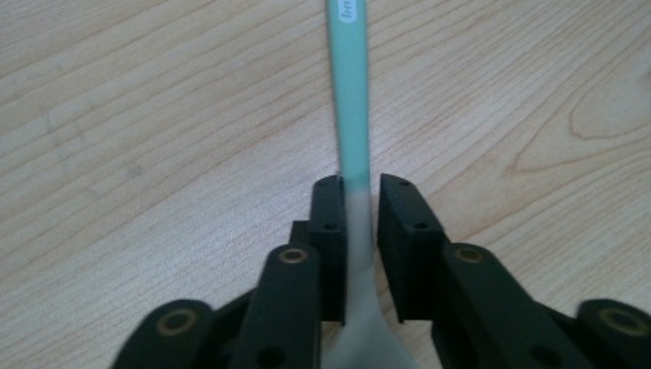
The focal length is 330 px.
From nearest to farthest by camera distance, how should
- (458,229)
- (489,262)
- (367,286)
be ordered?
(489,262), (367,286), (458,229)

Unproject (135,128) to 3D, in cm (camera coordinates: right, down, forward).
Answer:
(-7.0, -2.1, 12.2)

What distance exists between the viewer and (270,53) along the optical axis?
131mm

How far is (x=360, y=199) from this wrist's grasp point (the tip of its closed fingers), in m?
0.014

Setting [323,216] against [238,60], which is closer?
[323,216]

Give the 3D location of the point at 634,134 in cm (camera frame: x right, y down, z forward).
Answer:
(11.5, -1.9, 12.3)

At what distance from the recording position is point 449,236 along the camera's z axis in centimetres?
11.3

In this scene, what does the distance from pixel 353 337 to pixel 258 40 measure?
0.112 metres

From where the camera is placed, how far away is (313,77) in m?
0.128

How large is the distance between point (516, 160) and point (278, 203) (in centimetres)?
8.7

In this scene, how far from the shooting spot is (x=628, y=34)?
13.4 cm

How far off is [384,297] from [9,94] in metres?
0.154

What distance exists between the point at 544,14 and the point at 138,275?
18.4cm

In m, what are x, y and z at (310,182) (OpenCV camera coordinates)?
(-0.005, -0.001, 0.117)

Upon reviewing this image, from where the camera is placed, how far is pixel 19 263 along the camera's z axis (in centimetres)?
11.0

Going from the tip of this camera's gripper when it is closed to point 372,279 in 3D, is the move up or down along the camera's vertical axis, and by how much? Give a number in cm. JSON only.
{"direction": "down", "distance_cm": 2.4}

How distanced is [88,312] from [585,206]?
0.171m

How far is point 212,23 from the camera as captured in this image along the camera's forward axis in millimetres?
134

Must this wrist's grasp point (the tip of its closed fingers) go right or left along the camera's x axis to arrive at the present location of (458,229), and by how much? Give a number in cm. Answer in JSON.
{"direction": "right", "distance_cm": 3.5}

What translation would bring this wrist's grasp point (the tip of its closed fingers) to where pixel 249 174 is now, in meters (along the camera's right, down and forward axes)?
(-0.037, -0.006, 0.006)

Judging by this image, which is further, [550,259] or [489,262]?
[550,259]

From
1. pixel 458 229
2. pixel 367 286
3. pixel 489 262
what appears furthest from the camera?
pixel 458 229

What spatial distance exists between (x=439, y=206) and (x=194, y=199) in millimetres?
85

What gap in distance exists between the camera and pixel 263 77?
0.419 feet

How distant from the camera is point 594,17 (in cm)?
13.6

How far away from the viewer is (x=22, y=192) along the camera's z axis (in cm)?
11.6

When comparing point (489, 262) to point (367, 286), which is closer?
point (489, 262)
